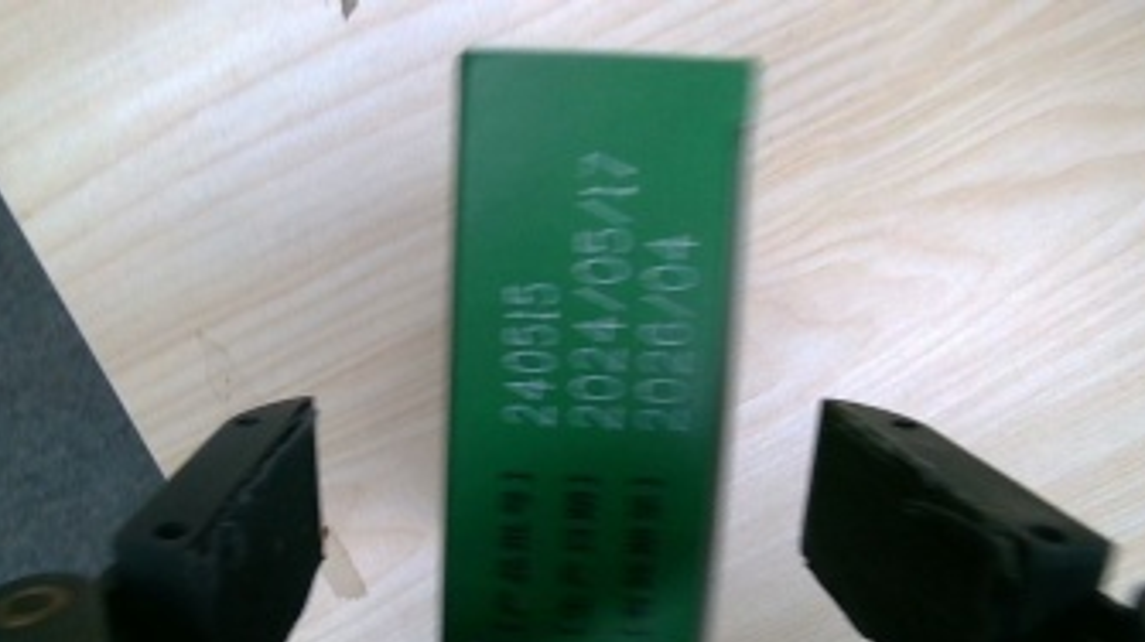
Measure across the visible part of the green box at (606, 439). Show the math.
Physical span ≈ 2.6 cm
Opposite edges: (452, 433), (721, 444)
Apparent span = √((721 - 452)² + (444 - 433)²) = 269 px
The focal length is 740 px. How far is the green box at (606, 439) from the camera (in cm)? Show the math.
Depth = focal length · physical span / apparent span = 740 · 2.6 / 269 = 7.2 cm
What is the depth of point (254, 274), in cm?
20.9
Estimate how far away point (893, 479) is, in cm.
8.3
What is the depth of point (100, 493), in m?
0.848
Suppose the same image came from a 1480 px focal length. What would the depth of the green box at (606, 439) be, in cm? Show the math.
Depth = focal length · physical span / apparent span = 1480 · 2.6 / 269 = 14.3 cm
